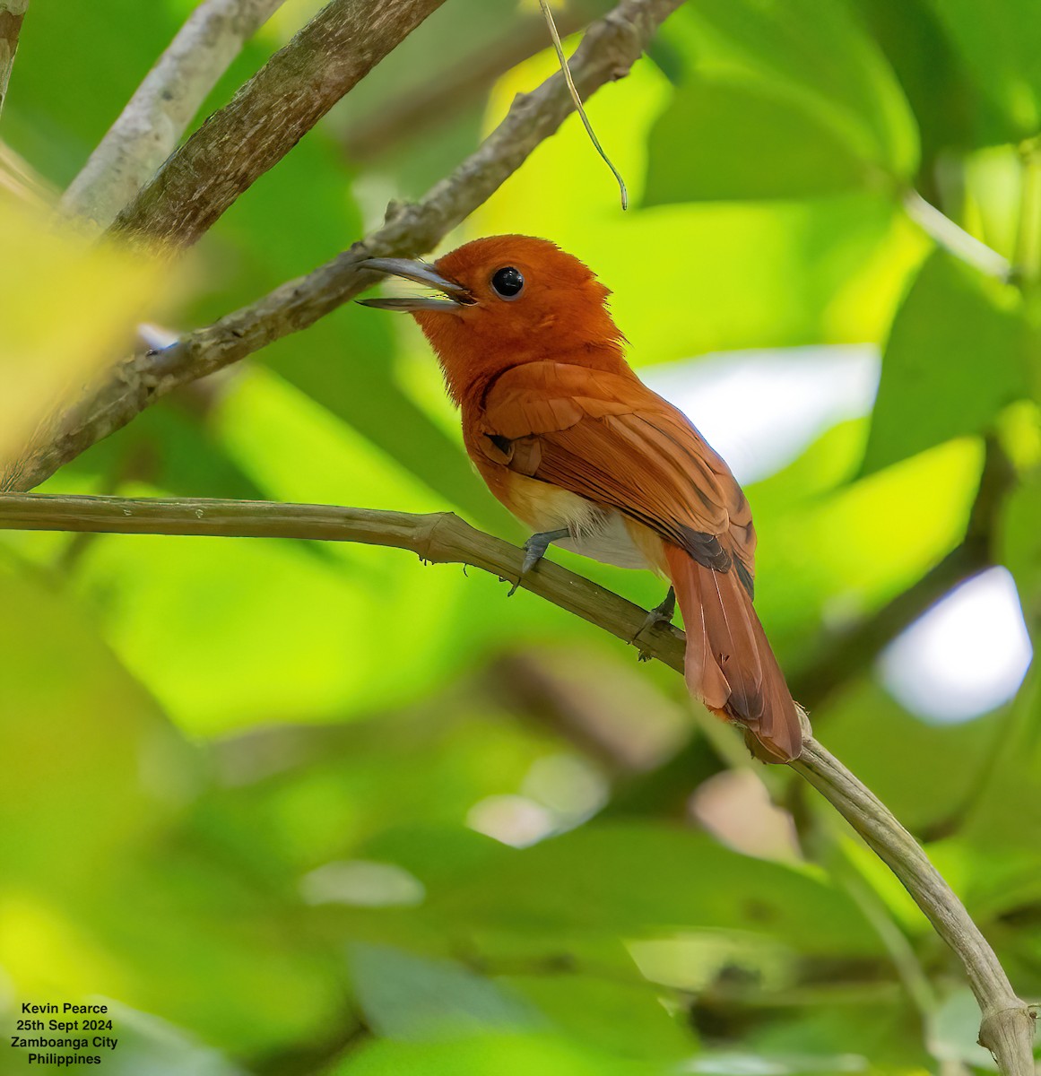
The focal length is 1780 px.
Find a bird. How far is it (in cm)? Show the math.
Location: (599, 458)
Opposite edges: (453, 252), (802, 747)
Apparent span = √((802 - 453)² + (747 - 252)²) = 606 px
Actual span ≈ 14.2 cm
Distance from the camera = focal length × actual span / apparent span = 1780 × 14.2 / 606 = 41.7 cm
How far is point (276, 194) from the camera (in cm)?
44.8
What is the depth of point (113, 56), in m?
0.44
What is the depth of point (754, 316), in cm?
49.9
